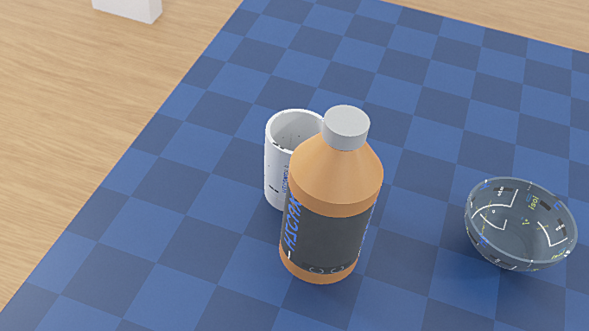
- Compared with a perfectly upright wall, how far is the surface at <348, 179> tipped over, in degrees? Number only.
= 35
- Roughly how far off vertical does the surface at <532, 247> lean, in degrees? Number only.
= 47
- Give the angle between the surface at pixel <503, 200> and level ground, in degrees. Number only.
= 60
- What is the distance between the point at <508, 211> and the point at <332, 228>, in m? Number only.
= 0.196
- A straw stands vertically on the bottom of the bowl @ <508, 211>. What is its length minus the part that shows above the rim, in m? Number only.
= 0.040
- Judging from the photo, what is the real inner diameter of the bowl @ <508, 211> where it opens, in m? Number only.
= 0.085
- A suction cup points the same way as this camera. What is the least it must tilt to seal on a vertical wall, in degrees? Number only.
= 46
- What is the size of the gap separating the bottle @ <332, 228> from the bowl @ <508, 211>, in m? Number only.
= 0.084
